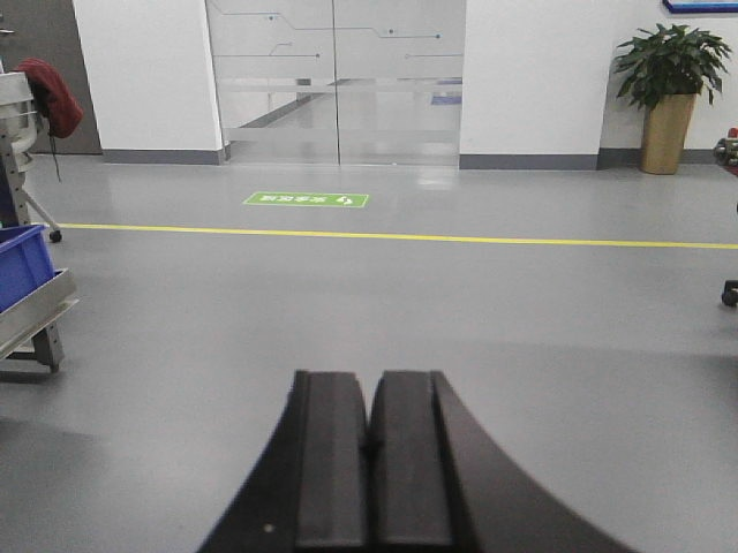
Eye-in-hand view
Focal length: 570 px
(1) Work out how far the spot at 707,319 is from the camera's viewpoint. Answer in feet.
Solution: 6.7 feet or so.
(2) I'd like to know how much farther the spot at 668,22 is than the spot at 635,522 from where the camera is. Answer in feet.
Solution: I'd say 8.5 feet.
(3) How far away does the spot at 398,323 sit from the point where this was shot? Answer in feet.
Solution: The camera is 6.8 feet from the spot at 398,323.
